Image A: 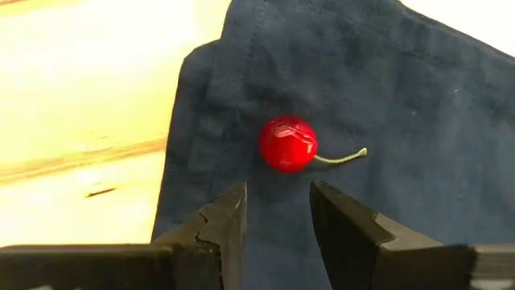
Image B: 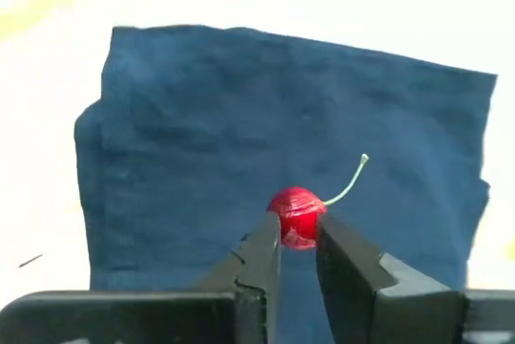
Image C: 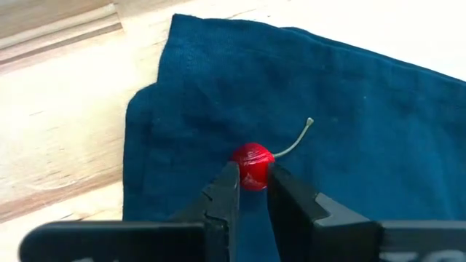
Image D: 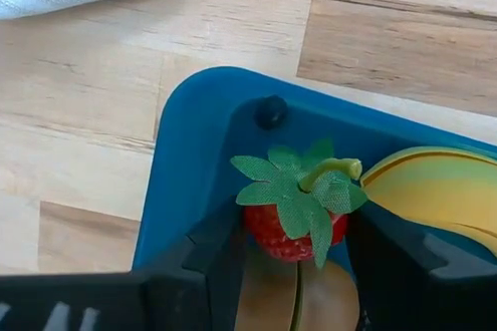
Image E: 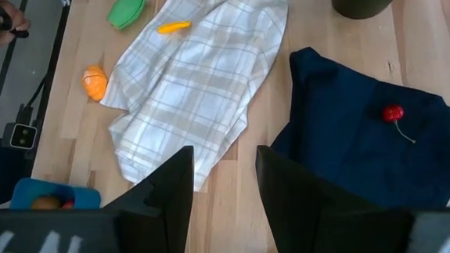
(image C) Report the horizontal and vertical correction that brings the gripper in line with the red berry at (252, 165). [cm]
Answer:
0.2 to the left and 0.4 up
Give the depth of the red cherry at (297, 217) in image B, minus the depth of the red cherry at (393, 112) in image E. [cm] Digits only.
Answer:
-21.3
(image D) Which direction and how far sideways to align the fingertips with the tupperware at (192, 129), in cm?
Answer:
3.7 to the left
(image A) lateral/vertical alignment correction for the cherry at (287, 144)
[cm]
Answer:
0.1 to the right and 2.2 up
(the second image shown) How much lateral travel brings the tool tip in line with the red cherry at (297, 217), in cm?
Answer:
0.2 to the left
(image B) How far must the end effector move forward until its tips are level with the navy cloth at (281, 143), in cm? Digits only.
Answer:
5.4
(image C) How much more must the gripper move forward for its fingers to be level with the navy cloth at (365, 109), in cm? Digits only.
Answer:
2.8
